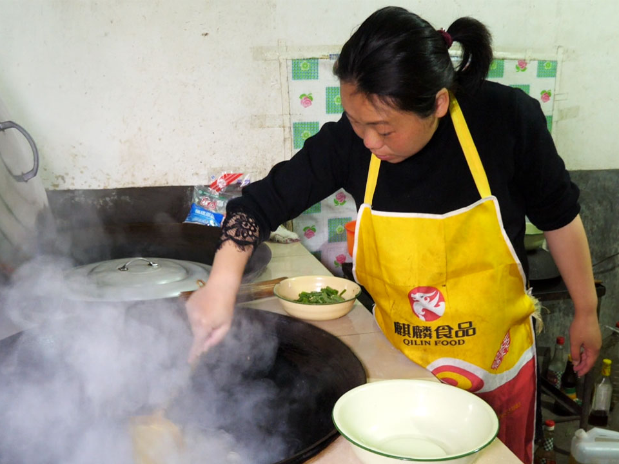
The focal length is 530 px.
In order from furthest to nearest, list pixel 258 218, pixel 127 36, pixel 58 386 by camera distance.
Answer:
pixel 127 36
pixel 258 218
pixel 58 386

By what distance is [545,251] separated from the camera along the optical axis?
2647mm

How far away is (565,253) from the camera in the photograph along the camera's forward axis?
160 cm

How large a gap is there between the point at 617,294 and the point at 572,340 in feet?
6.15

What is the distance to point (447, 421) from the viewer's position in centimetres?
100

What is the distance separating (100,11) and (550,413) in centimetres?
319

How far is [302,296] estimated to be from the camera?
161 centimetres

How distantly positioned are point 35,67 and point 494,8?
2106mm

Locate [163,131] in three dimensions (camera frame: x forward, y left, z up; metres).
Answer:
(2.35, 0.65, 0.45)

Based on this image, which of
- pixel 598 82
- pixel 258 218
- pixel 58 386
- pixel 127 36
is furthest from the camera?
pixel 598 82

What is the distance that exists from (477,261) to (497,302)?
0.13 metres

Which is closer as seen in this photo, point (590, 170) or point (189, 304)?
point (189, 304)

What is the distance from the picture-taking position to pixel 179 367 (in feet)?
4.40

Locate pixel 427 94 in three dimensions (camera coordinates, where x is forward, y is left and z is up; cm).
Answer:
(121, -26, 31)

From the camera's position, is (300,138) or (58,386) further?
(300,138)

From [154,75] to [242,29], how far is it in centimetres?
43

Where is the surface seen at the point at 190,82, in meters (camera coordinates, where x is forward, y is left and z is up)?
(2.33, 0.53, 0.66)

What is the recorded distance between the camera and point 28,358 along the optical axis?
121 centimetres

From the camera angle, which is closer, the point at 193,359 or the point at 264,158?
the point at 193,359

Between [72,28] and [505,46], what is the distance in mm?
2020

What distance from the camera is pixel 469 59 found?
137 centimetres

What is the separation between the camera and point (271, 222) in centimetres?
145

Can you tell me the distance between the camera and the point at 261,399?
128cm
